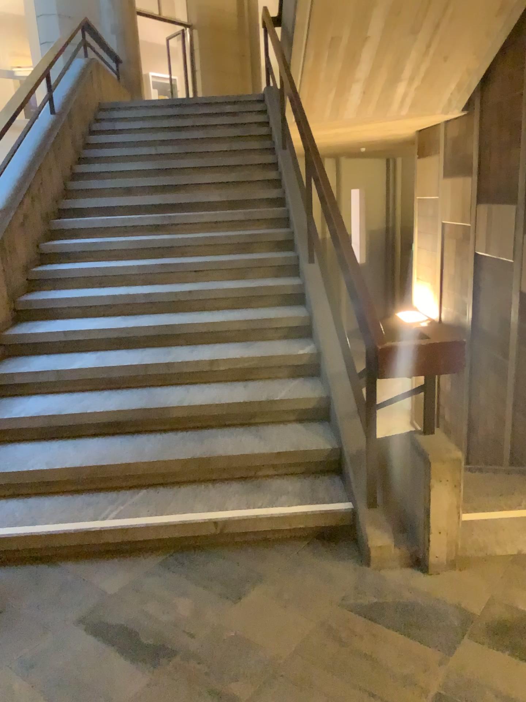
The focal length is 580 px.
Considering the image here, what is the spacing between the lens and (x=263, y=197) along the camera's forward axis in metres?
4.91

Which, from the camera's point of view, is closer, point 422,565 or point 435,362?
point 435,362

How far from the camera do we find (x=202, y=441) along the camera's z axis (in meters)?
3.00

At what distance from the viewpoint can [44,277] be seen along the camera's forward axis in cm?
410

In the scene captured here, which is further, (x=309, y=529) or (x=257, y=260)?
(x=257, y=260)

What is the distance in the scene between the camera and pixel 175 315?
12.3ft

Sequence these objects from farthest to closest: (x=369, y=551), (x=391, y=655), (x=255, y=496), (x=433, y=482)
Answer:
(x=255, y=496), (x=369, y=551), (x=433, y=482), (x=391, y=655)

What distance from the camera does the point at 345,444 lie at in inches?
106

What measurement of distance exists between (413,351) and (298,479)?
1037 millimetres

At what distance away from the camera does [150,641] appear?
203cm

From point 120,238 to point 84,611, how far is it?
291 centimetres

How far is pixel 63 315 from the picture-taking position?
378 cm

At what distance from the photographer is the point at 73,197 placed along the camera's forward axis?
4.93 metres

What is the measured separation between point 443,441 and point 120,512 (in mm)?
1436

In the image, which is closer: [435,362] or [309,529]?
[435,362]

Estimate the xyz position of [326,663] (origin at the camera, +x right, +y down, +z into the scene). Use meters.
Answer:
(0.21, 1.05, 1.90)

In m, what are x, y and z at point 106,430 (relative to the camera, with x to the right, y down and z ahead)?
(-0.82, 0.46, 3.07)

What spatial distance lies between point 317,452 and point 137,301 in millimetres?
1693

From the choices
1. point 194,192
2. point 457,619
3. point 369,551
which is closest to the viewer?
point 457,619

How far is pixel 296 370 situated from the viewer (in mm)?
3406

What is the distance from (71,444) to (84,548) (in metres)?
0.65

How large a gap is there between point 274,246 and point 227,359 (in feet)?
4.44

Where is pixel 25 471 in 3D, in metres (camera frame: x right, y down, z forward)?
(-1.18, 0.64, 2.90)
